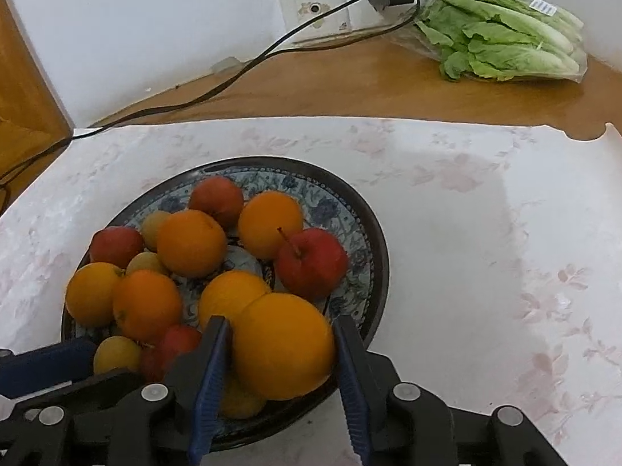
Question: If this photo were printed across a two-page spread, which page would the round orange fruit near <192, 240> be on, left or right?
Answer: left

Question: To keep the round orange fruit near <192, 240> in view, which half of the photo should you cover, the left or right?
Answer: right

